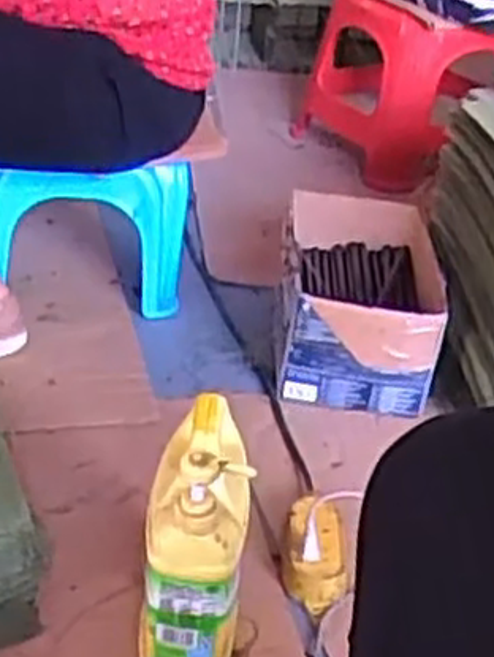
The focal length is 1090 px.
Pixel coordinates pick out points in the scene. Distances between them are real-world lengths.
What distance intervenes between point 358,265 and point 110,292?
33.0 centimetres

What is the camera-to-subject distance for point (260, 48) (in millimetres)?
2232

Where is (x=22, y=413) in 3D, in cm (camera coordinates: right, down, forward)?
(-24.4, 9.3, 118.0)

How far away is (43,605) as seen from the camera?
0.962m

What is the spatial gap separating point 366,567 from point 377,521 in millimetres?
21

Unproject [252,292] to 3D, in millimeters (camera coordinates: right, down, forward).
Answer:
(7, -49, 1465)

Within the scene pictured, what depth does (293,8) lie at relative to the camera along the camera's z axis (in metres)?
2.257

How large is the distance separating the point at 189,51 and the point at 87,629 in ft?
2.081

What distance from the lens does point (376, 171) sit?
1.812 m

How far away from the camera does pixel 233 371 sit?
51.61 inches

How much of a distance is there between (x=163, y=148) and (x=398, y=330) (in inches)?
13.40

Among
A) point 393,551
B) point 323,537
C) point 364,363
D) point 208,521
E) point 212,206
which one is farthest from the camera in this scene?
point 212,206

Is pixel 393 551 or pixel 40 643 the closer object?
pixel 393 551

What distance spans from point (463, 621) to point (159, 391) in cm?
81.7

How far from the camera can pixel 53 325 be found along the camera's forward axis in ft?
4.366

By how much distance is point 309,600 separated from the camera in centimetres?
99.0

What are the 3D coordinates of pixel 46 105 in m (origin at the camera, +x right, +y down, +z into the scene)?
(-0.204, -0.227, 1.099)

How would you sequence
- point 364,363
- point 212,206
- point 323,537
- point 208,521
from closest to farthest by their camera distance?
point 208,521
point 323,537
point 364,363
point 212,206

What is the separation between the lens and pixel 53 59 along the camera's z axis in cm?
108.3

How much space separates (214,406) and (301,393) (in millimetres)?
381

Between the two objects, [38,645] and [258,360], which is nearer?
[38,645]

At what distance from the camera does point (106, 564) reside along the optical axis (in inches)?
39.67

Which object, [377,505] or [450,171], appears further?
[450,171]
